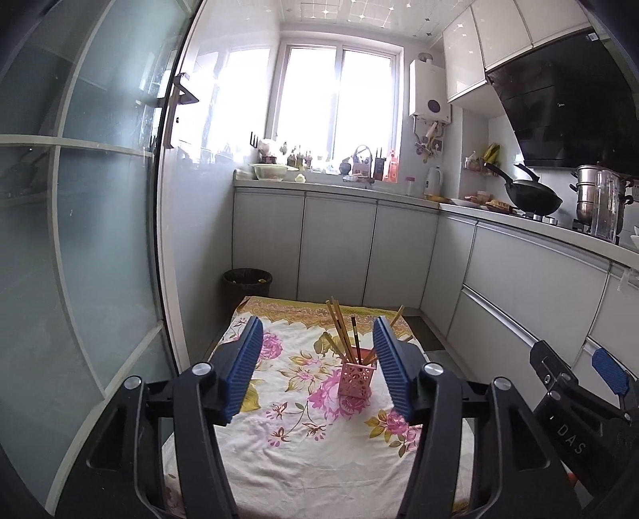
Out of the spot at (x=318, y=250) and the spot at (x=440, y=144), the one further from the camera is the spot at (x=440, y=144).
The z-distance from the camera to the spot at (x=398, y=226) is 4.5 ft.
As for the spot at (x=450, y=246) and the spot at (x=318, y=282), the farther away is the spot at (x=318, y=282).
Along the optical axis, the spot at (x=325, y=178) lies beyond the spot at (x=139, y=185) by 4.8 ft.
